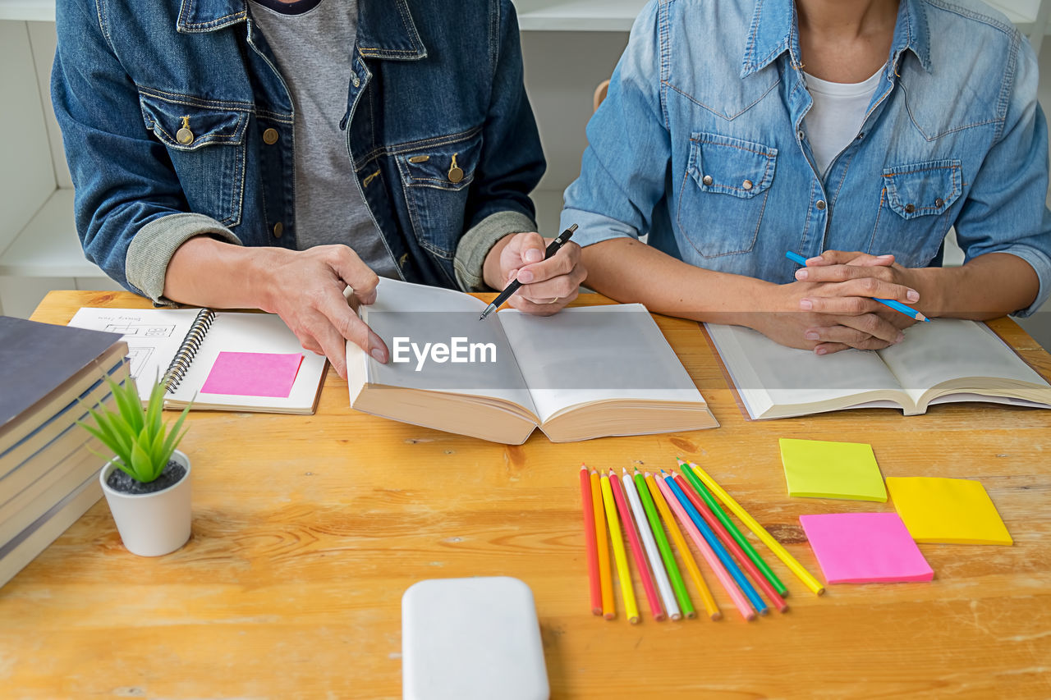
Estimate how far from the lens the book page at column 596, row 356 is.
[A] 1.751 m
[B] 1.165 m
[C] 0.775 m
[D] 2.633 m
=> B
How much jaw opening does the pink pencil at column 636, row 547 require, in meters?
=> 0.008 m
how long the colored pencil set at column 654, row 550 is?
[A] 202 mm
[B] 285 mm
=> A
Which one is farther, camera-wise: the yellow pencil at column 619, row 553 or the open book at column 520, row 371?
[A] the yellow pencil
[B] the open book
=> B
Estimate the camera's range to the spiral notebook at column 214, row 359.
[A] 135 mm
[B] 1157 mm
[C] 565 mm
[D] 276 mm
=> B
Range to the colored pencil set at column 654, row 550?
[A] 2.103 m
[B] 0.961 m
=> B
